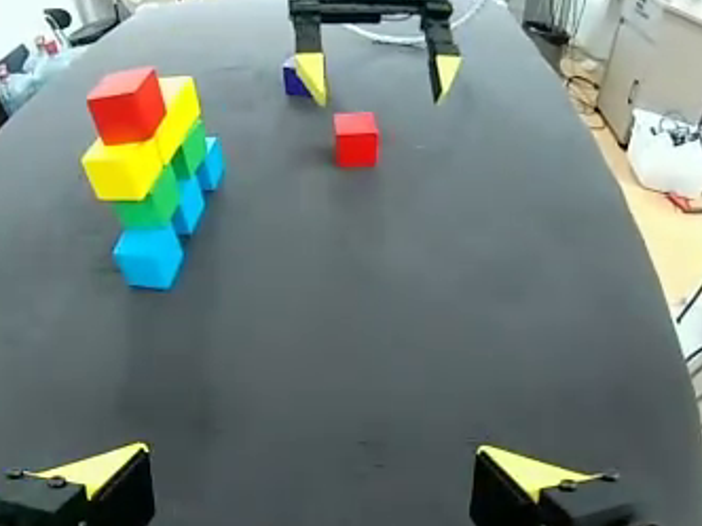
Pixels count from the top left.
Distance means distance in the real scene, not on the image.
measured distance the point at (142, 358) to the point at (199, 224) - 4.2 inches.
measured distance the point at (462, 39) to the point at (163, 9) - 21.6 inches.
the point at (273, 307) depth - 9.8 inches.
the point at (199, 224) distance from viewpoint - 11.6 inches.
